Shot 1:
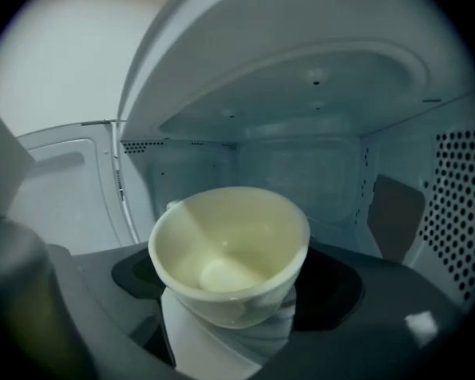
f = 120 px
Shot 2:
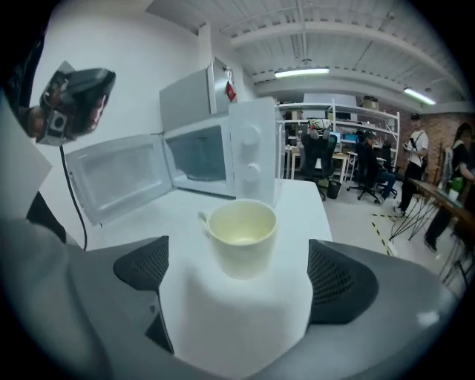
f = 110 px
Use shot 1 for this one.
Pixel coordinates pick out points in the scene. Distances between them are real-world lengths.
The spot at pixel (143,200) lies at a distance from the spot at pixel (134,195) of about 0.018m.
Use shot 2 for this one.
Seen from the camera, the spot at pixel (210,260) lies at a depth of 0.157m.
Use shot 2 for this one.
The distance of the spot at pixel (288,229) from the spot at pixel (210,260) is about 0.157m.
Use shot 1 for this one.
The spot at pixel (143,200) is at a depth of 0.170m.
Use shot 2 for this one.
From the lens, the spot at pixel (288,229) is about 0.206m away.
